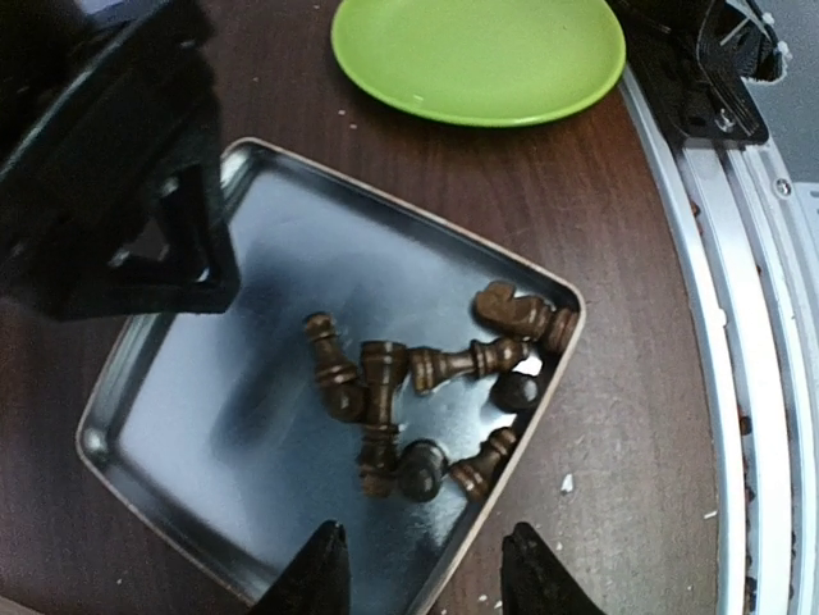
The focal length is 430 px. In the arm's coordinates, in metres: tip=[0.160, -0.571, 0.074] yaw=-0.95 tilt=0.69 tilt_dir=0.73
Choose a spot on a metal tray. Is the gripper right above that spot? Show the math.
Metal tray: pixel (243, 385)
Spot straight below the gripper: (439, 505)
Gap right in the picture ≈ -0.078 m
Gap up in the picture ≈ 0.044 m
Picture right, in the arm's axes = (cos(yaw), sin(yaw)) = (cos(-0.95), sin(-0.95)) = (0.582, -0.813)
Picture up, in the arm's axes = (-sin(yaw), cos(yaw)) = (0.813, 0.582)
Move = gap right × picture right + gap up × picture up = -0.078 × (0.582, -0.813) + 0.044 × (0.813, 0.582) = (-0.010, 0.089) m
New position = tip + move = (0.160, -0.571) + (-0.010, 0.089) = (0.150, -0.482) m
Length of the move = √((-0.010)² + 0.089²) = 0.090 m
Lined up (within 0.02 m)? 0.090 ≥ 0.02, so no
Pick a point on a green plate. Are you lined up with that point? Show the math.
Green plate: pixel (476, 51)
Spot straight below the gripper: (439, 505)
Gap right in the picture ≈ 0.022 m
Gap up in the picture ≈ 0.207 m
Picture right, in the arm's axes = (cos(yaw), sin(yaw)) = (cos(-0.95), sin(-0.95)) = (0.582, -0.813)
Picture up, in the arm's axes = (-sin(yaw), cos(yaw)) = (0.813, 0.582)
Move = gap right × picture right + gap up × picture up = 0.022 × (0.582, -0.813) + 0.207 × (0.813, 0.582) = (0.181, 0.103) m
New position = tip + move = (0.160, -0.571) + (0.181, 0.103) = (0.341, -0.468) m
Length of the move = √(0.181² + 0.103²) = 0.208 m
Lined up (within 0.02 m)? 0.208 ≥ 0.02, so no
